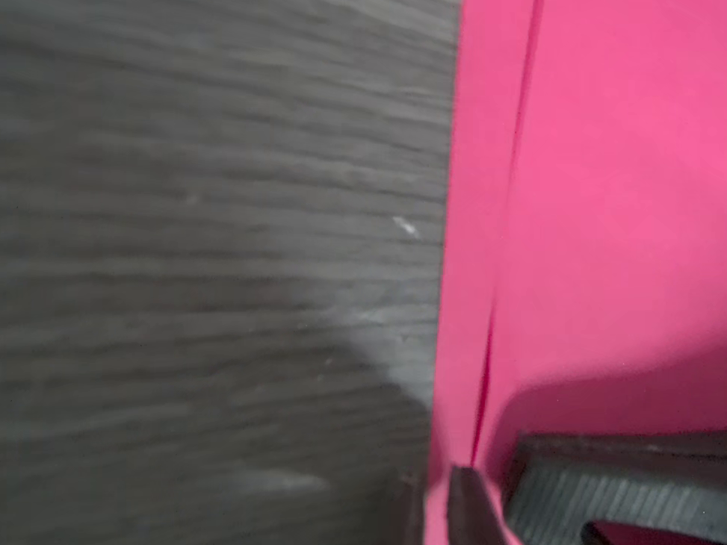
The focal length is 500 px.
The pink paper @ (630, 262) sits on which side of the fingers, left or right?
Right for the pink paper @ (630, 262).

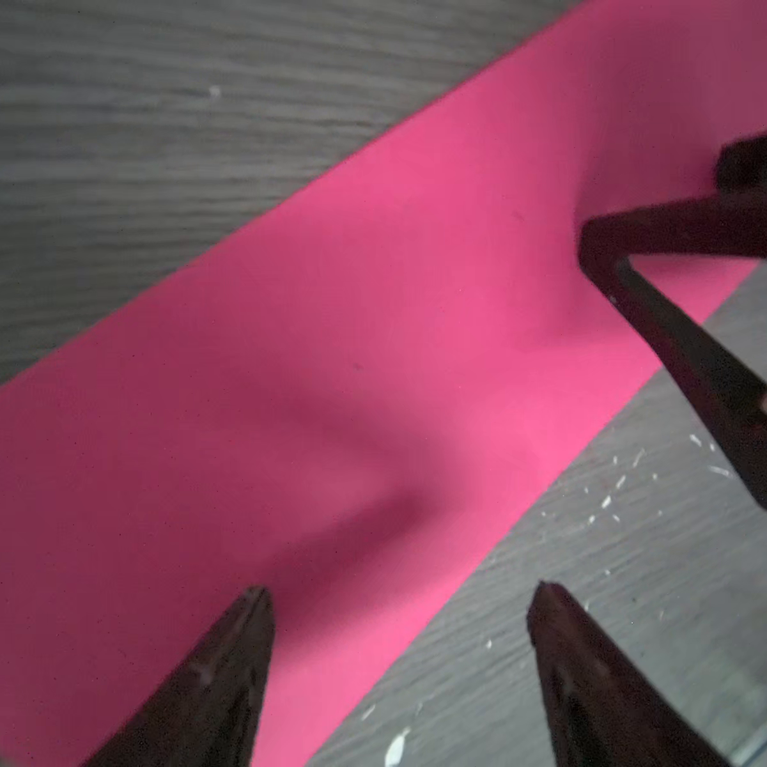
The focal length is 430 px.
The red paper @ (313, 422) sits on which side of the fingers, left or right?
Left for the red paper @ (313, 422).

